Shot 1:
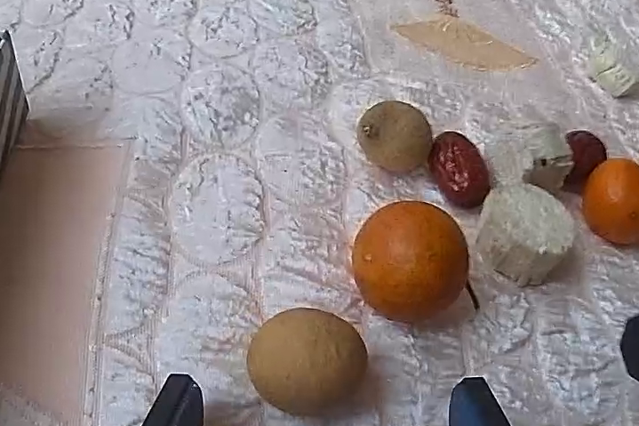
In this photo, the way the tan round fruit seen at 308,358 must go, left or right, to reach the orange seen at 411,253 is right.
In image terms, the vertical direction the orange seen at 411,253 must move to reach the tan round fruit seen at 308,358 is down.
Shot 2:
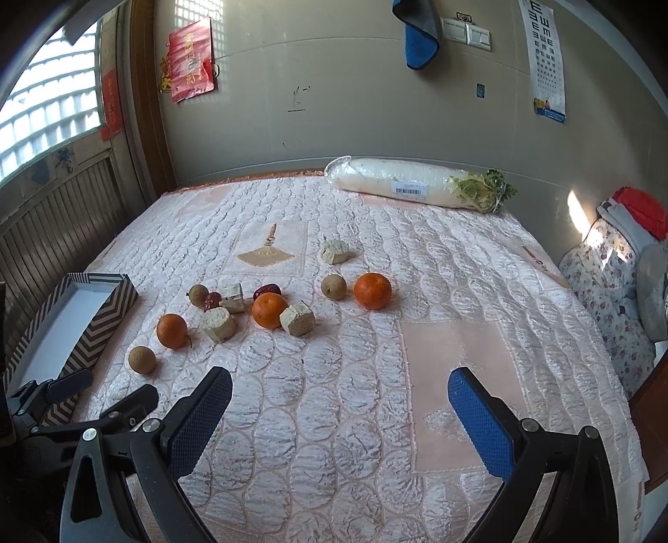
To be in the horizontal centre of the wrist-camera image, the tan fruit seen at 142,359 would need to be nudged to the right.
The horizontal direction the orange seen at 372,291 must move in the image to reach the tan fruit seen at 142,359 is left.
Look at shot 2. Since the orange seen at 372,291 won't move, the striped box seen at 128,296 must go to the right in the image to meet it.
